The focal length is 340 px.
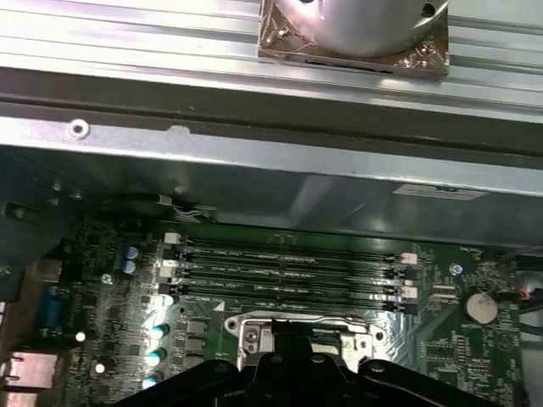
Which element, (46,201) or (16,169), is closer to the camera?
(16,169)

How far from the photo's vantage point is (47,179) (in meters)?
0.151

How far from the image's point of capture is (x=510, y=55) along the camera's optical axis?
0.290 meters

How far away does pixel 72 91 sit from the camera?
7.8 cm

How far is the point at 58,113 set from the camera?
7.8 centimetres

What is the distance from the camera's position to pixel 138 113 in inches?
3.09

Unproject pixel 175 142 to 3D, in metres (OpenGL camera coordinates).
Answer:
(-0.022, 0.015, -0.078)

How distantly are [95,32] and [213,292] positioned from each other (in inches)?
8.87

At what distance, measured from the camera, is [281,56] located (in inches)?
10.75

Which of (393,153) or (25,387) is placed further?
(25,387)

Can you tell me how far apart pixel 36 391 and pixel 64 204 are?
10.1 centimetres

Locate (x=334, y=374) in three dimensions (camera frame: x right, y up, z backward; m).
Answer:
(0.021, -0.054, -0.109)

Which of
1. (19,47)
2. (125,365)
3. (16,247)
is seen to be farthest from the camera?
(19,47)

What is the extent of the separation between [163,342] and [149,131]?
0.560 feet

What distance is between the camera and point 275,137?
0.080 m

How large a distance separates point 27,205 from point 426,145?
0.509 feet

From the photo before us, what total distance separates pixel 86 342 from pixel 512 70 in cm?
39.0

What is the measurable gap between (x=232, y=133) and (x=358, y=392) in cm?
8.0

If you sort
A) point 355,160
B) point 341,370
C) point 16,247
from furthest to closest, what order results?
point 16,247, point 341,370, point 355,160

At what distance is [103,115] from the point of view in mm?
78

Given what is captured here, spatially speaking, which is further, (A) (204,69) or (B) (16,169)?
(A) (204,69)

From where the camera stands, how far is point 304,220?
0.198 m

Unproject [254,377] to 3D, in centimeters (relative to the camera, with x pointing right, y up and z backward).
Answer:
(-0.5, -5.4, -10.6)
